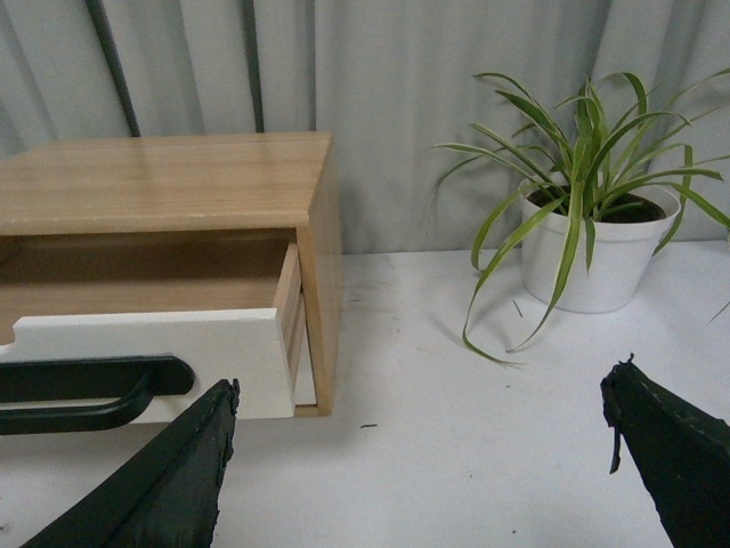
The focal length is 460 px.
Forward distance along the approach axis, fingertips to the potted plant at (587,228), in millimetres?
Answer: Roughly 350 mm.
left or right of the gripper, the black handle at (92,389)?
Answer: Looks like left.
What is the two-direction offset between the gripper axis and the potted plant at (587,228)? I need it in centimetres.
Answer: Go 21.8 cm to the right and 11.7 cm down.
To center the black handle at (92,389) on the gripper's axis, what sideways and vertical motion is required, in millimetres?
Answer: To center the black handle at (92,389) on the tool axis, the gripper moves 163 mm to the left and 113 mm down.
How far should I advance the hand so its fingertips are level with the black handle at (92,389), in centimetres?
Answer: 11.3 cm along the approach axis.
